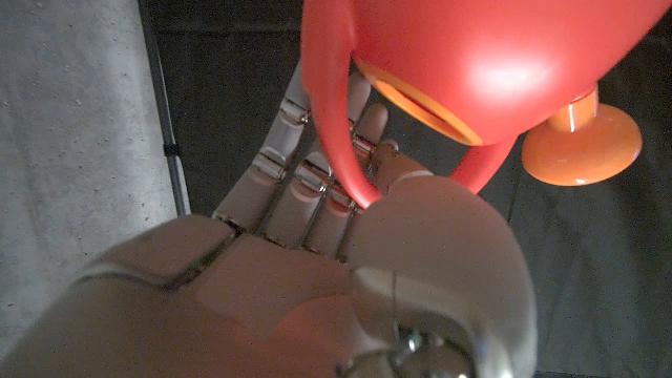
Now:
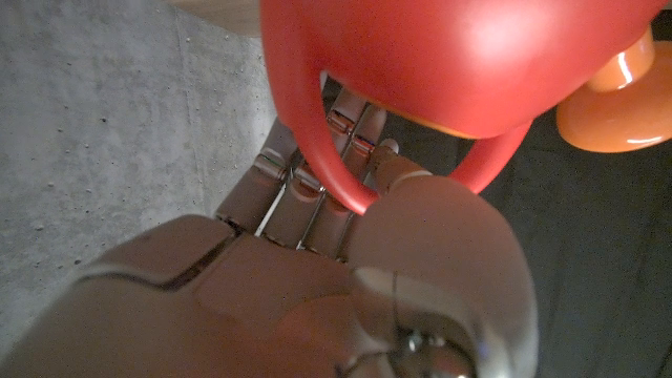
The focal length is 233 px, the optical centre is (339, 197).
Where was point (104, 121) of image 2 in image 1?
out of view
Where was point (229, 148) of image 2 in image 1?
[63, 73]
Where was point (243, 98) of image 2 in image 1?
[84, 14]
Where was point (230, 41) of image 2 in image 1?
out of view
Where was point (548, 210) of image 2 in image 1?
[420, 141]
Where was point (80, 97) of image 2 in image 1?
out of view
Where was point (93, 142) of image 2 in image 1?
out of view
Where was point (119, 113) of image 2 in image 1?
out of view
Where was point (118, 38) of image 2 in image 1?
out of view
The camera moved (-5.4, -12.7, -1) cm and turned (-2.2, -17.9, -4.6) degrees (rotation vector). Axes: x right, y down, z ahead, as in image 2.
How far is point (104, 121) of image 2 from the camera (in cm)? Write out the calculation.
Match in image 1: out of view, so can't triangulate
Depth ≈ 28.1 cm
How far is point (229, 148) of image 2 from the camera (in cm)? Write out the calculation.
Match in image 1: (63, 73)
Lens distortion: small, but non-square pixels can throw off triangulation
Depth ≈ 46.2 cm
